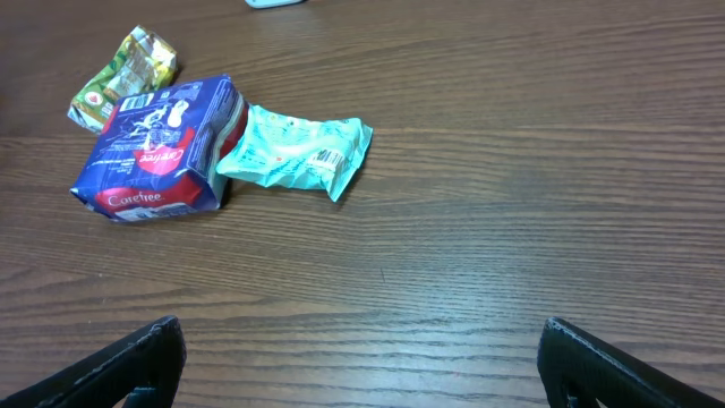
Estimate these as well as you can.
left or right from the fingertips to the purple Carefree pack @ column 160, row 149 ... Left.
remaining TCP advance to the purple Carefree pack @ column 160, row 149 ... 221mm.
